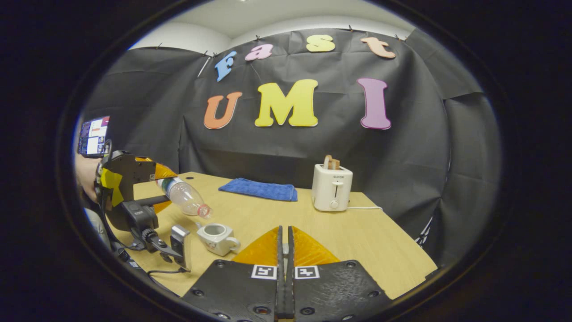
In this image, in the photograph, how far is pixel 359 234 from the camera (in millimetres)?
309

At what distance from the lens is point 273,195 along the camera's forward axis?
23.24 inches

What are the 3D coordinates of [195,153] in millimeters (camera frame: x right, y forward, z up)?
(-715, 924, 96)

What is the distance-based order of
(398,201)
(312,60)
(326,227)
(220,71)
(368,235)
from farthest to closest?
(220,71), (312,60), (398,201), (326,227), (368,235)

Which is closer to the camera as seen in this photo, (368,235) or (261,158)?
(368,235)

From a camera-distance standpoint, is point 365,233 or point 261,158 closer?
point 365,233

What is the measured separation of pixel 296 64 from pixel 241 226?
97.2cm

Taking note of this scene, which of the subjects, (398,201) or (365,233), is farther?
(398,201)

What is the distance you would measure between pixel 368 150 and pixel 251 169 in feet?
2.062

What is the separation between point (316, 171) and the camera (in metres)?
0.587

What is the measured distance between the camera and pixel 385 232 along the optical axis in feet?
0.954

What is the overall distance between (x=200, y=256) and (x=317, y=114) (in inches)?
29.40

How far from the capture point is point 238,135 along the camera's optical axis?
805mm

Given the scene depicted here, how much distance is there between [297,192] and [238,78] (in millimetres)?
969

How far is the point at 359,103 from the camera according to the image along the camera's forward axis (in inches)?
21.47

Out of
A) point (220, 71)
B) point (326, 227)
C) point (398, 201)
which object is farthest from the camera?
point (220, 71)

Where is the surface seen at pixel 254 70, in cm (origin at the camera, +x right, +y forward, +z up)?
(-23.6, 77.1, 74.7)

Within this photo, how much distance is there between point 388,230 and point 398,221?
396 millimetres

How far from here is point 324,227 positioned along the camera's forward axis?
362mm

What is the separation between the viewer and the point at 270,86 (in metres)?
0.733

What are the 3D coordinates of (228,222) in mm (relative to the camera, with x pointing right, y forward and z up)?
(-171, 353, -191)

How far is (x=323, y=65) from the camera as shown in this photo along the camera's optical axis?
0.609 metres

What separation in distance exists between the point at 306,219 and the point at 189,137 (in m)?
1.096
